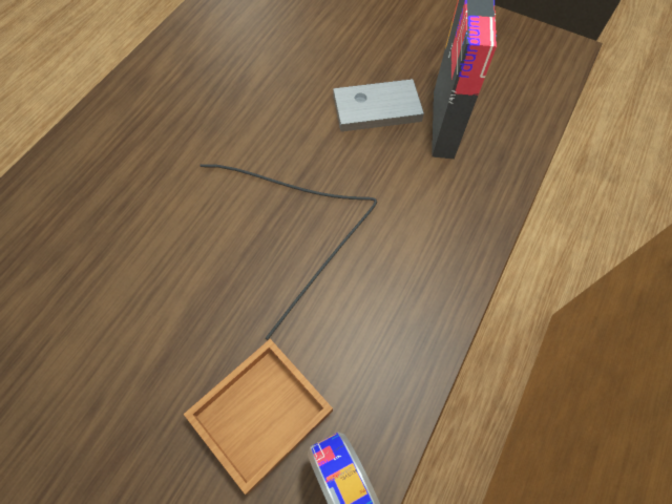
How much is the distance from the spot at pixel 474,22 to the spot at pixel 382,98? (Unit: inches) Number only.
7
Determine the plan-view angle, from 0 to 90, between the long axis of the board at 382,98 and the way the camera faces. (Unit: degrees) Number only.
80
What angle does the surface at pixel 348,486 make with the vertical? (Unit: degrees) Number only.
88
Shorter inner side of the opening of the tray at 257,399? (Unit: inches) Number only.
3
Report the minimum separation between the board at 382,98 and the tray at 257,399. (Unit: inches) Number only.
11
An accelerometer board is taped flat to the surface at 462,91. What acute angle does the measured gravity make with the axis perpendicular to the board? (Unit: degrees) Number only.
90
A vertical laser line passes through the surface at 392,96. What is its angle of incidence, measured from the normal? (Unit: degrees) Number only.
0
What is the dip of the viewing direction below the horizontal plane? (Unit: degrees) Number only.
64
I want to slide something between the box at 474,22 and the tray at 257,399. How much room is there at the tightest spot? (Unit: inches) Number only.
12
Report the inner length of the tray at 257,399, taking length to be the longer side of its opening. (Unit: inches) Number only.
4
